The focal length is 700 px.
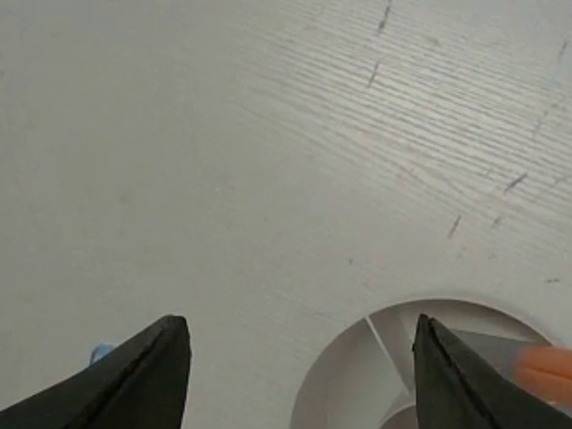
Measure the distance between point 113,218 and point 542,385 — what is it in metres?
0.300

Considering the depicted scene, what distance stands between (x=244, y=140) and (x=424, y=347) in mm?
328

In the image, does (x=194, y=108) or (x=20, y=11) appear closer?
(x=194, y=108)

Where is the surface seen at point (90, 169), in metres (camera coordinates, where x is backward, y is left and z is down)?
(-0.483, 0.131, -0.029)

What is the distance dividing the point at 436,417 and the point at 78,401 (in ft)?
0.192

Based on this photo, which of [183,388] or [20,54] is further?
[20,54]

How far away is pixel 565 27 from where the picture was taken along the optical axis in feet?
1.297

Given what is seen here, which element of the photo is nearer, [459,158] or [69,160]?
[459,158]

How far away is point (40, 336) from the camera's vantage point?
49.0 centimetres

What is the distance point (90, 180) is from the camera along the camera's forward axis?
0.483m

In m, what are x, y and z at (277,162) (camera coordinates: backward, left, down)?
(-0.444, 0.005, -0.032)

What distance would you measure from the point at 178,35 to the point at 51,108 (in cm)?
10.4

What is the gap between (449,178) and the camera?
0.411 meters

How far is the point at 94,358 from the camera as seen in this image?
18.27 inches

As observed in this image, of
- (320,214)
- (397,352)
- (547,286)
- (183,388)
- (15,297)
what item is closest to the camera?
(183,388)

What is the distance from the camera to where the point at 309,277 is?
435 millimetres

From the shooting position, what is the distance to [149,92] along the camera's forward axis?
1.550ft

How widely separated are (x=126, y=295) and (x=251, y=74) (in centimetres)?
16.6

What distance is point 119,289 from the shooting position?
473 mm

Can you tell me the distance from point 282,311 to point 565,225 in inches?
6.97

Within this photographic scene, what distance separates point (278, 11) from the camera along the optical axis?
448 mm

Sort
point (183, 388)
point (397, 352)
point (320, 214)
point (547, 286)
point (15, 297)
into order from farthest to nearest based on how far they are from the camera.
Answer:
point (15, 297) > point (320, 214) > point (547, 286) > point (397, 352) > point (183, 388)

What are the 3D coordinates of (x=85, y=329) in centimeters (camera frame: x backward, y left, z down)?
(-48.0, 13.5, 7.8)
